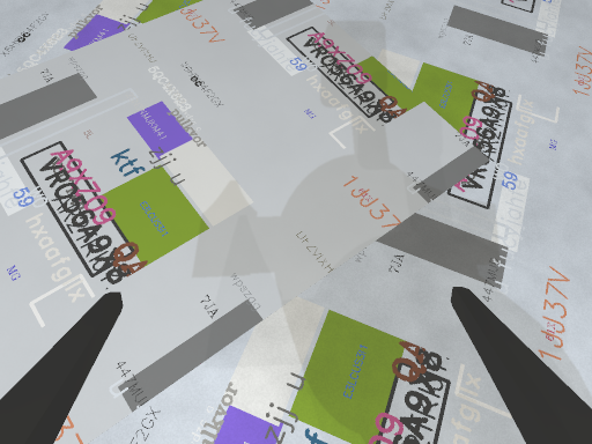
The point at [95, 4] — depth?
a. 66.1 cm
b. 7.4 cm
c. 15.4 cm
d. 31.9 cm
=> d
The point at [365, 246] — depth?
a. 24.4 cm
b. 39.8 cm
=> a
The point at [132, 326] — depth?
a. 41.5 cm
b. 21.4 cm
c. 5.7 cm
d. 11.1 cm
=> b
The point at [246, 105] — depth?
a. 58.8 cm
b. 13.8 cm
c. 121.4 cm
d. 28.5 cm
=> d
The point at [456, 397] — depth?
a. 40.9 cm
b. 21.0 cm
=> b
